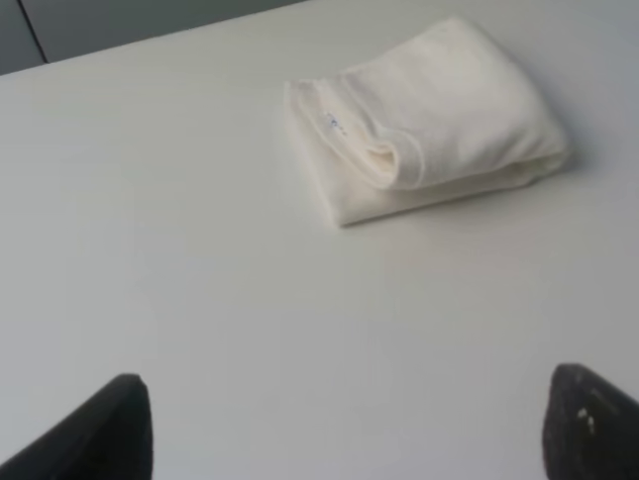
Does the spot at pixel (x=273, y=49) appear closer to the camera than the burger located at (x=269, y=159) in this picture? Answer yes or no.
The camera can't see the burger from here.
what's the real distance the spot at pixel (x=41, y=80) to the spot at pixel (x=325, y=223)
About 322mm
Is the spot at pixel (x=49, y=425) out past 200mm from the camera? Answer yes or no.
Yes
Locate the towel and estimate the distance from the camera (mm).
(x=425, y=119), 500mm
